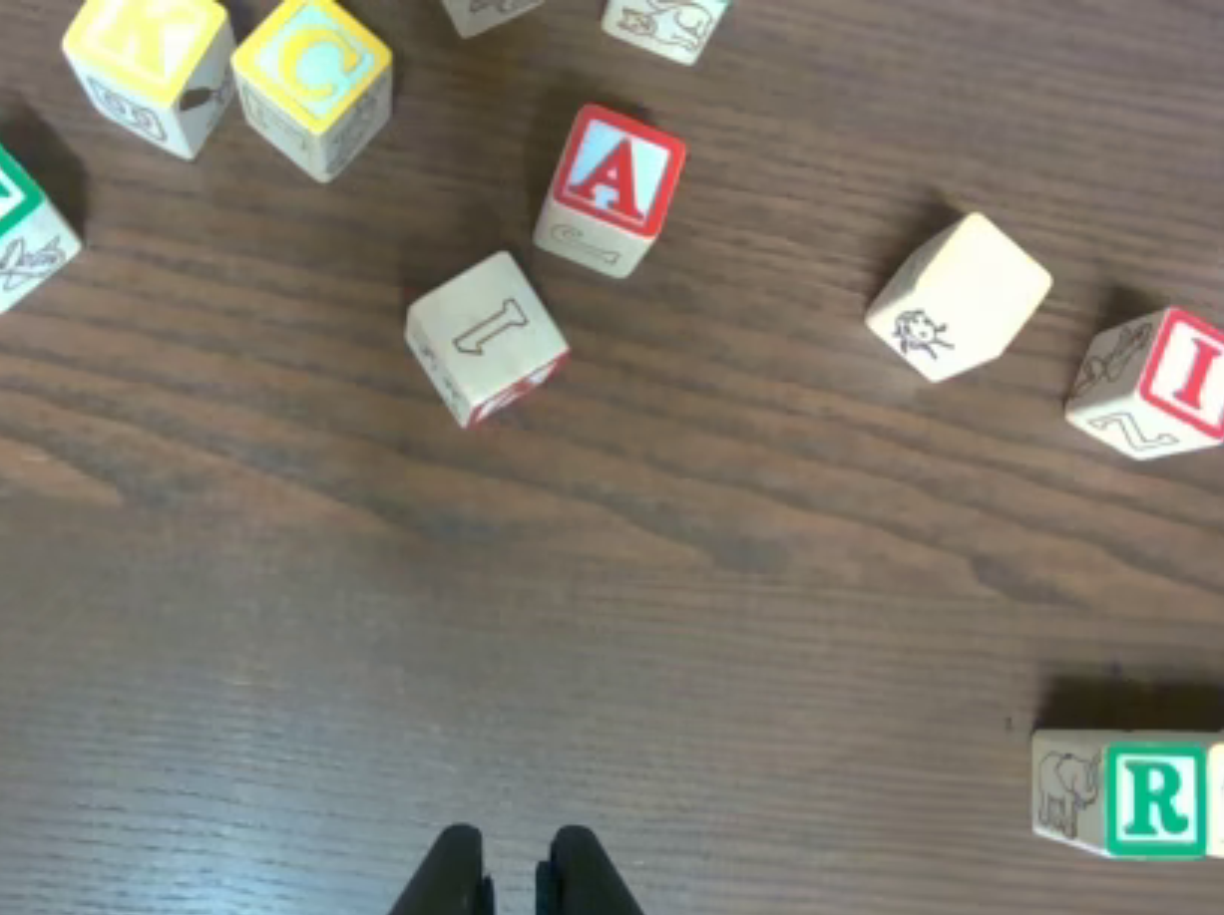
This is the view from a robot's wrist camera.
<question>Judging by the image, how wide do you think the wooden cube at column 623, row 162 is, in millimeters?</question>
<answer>I'd put it at 30 millimeters.</answer>
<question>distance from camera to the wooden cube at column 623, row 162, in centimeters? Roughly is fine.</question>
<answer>It's 25 centimeters away.</answer>
